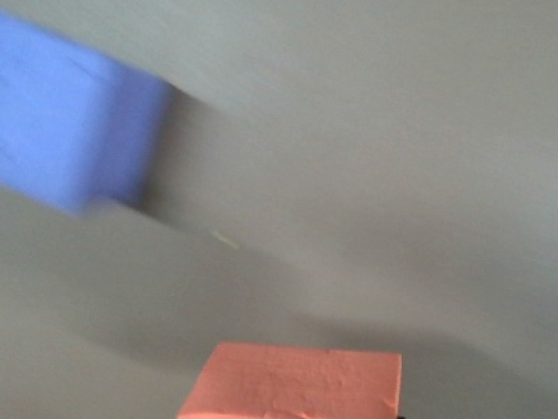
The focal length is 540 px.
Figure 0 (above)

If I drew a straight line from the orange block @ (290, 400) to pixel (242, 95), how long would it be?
roughly 14.9 cm
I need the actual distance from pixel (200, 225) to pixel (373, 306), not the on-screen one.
roughly 9.1 cm
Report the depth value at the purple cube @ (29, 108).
roughly 20.6 cm
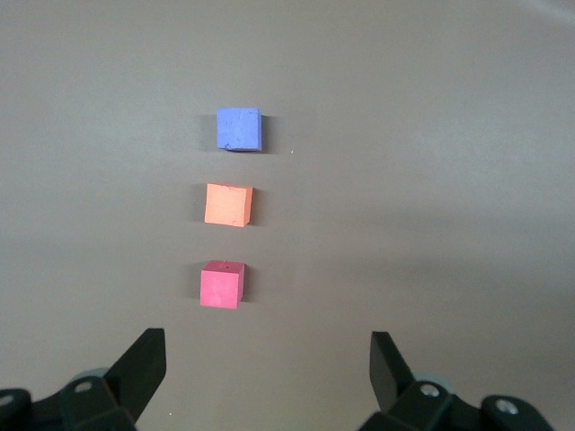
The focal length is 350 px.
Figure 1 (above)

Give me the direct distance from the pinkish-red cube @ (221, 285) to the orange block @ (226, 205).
roughly 12.9 cm
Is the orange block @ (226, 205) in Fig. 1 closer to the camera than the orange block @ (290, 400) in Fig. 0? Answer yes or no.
no
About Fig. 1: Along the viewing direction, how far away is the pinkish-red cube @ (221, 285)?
roughly 55.0 cm
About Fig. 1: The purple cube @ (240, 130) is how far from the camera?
roughly 51.4 cm
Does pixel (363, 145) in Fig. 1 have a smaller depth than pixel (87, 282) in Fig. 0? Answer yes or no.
no
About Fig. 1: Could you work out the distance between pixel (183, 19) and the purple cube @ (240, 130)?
roughly 21.1 cm
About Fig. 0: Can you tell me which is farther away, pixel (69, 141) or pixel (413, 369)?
pixel (413, 369)
